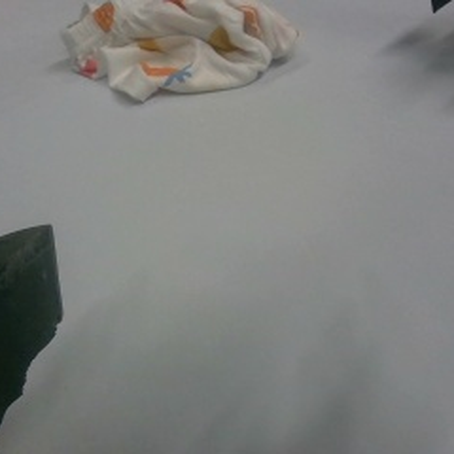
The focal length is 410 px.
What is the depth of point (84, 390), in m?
0.15
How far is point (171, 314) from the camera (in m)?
0.17
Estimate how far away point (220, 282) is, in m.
0.18
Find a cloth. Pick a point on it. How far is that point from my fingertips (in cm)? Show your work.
Where the fingertips would meet: at (258, 254), depth ≈ 11.4 cm
Cloth: at (176, 44), depth ≈ 29.4 cm
Ahead = object depth - fingertip depth = 29.4 - 11.4 = 18.0 cm
Right of the fingertips ≈ -4.3 cm
Down from the fingertips ≈ -13.9 cm
Distance = √(ahead² + right² + down²) = √(18.0² + (-4.3)² + (-13.9)²) = 23.1 cm
